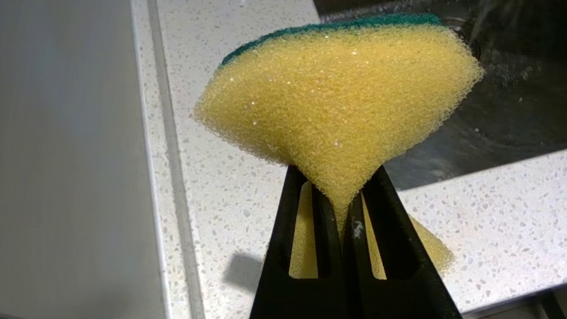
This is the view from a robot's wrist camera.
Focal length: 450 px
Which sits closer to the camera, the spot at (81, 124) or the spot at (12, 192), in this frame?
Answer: the spot at (12, 192)
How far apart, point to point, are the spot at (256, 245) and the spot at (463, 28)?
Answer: 54.0 cm
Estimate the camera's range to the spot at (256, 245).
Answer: 32.8 cm
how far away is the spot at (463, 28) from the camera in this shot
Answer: 68.9 cm
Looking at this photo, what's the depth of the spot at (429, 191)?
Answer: 33.7 cm
